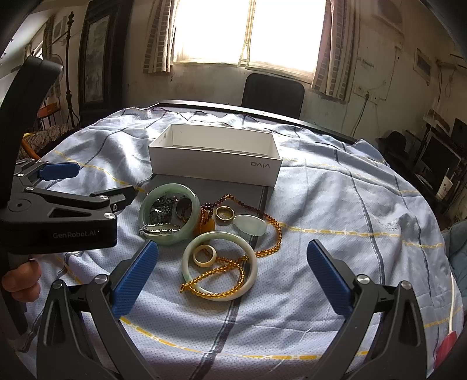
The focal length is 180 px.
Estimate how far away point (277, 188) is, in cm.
25.6
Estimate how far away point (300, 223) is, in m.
0.207
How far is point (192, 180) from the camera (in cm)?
25.0
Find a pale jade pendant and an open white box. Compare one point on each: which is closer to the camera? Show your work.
Pale jade pendant: at (251, 224), depth ≈ 19.7 cm
Open white box: at (214, 168), depth ≈ 24.2 cm
Compare the depths: 19.7 < 24.2
Answer: pale jade pendant
